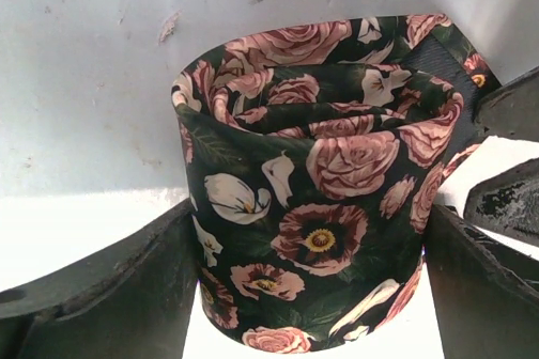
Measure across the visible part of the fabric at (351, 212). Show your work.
Actual span ≈ 9.3 cm
Opposite edges: (324, 23), (369, 333)
Span in the image = √((369 − 324)² + (333 − 23)²) = 313 px
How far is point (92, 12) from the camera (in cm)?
12.7
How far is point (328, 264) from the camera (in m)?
0.114
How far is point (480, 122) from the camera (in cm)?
17.7
